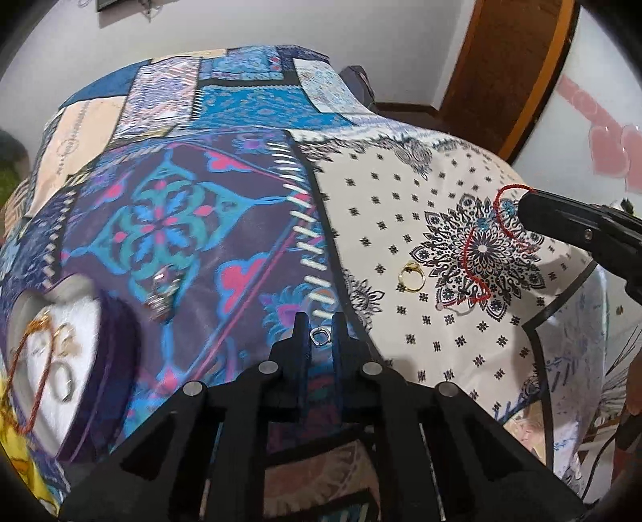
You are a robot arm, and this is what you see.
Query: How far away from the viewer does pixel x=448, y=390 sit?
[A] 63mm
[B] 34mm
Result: A
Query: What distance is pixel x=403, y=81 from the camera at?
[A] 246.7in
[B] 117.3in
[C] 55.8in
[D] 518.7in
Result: C
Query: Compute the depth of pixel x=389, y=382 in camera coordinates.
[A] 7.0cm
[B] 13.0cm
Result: A
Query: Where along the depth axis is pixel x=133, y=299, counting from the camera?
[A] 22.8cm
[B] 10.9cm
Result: B
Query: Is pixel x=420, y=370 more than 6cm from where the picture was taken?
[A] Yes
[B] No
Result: A
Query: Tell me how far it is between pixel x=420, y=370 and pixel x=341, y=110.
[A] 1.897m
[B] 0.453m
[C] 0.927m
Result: B
